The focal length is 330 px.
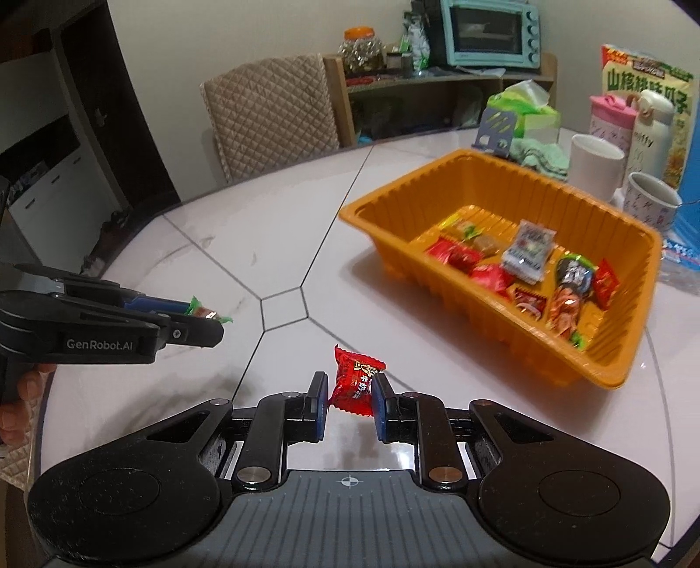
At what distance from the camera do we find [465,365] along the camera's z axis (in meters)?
0.249

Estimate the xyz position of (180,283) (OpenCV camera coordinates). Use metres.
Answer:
(-0.222, -0.025, 0.389)

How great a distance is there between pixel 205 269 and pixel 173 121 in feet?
3.710

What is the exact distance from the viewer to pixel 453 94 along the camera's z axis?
1.176 metres

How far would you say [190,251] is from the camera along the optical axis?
43.9 centimetres

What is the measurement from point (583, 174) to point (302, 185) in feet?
1.427

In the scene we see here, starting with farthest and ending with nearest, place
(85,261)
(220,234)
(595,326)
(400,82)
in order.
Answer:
(85,261) > (400,82) > (220,234) > (595,326)

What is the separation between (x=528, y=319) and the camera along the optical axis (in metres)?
0.187

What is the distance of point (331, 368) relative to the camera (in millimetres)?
269

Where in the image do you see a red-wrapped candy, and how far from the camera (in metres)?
(355, 382), 0.144 metres

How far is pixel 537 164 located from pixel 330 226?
33.4 cm

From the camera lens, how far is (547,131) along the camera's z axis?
0.471m

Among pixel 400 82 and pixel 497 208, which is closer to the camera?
pixel 497 208

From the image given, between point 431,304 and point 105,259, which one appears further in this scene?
point 105,259

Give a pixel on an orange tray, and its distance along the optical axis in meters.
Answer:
(564, 348), 0.167 meters

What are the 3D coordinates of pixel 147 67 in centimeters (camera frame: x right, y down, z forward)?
(-81.1, -94.5, 86.8)

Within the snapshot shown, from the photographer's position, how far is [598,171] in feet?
1.048

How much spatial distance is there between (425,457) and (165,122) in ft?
4.931

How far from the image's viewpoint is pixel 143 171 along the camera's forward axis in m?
2.342
